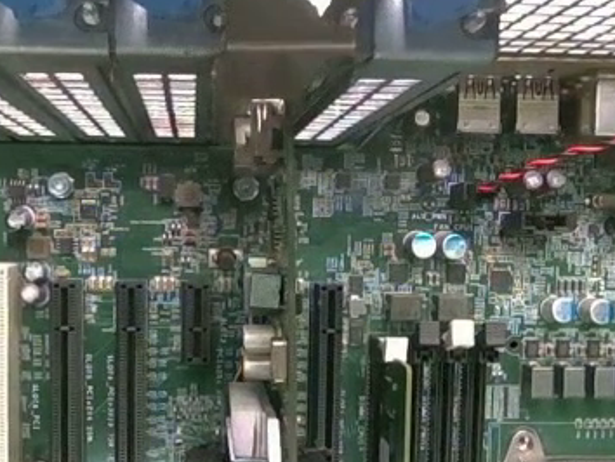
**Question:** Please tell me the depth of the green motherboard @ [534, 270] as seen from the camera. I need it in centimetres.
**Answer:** 23.3 centimeters

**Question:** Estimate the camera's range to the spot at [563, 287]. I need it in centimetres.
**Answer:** 23.4 centimeters

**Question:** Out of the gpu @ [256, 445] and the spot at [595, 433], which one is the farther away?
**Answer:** the spot at [595, 433]

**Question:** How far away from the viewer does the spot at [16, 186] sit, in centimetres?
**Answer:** 20.6 centimeters

